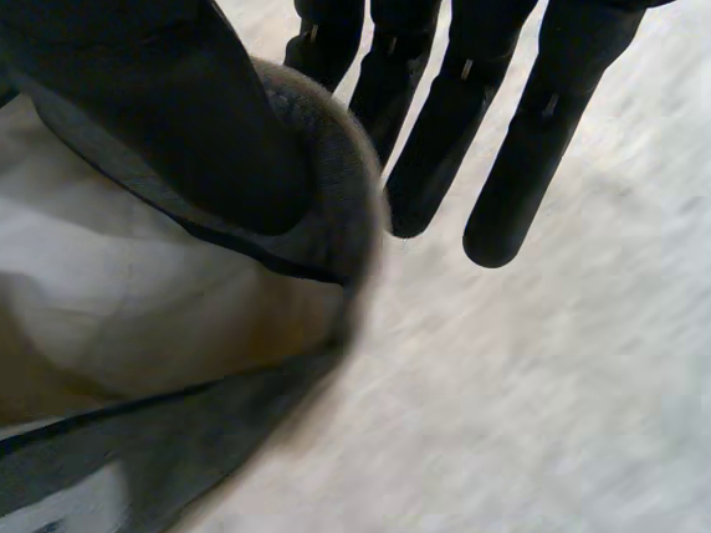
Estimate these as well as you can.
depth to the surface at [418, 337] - 19 inches
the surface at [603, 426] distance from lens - 18 inches
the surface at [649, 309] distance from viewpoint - 18 inches
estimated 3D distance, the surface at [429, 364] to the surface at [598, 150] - 11 inches
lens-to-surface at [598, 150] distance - 20 inches
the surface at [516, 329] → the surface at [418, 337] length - 4 inches
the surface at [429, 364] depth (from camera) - 19 inches
